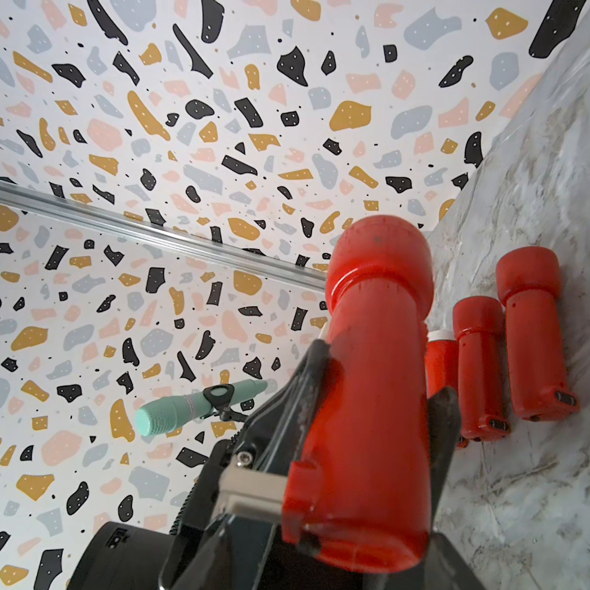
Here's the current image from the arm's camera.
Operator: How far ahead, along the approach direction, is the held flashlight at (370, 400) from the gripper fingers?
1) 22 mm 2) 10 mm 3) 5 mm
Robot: 1) 22 mm
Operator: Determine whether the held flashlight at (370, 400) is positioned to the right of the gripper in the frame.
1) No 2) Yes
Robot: 2) Yes
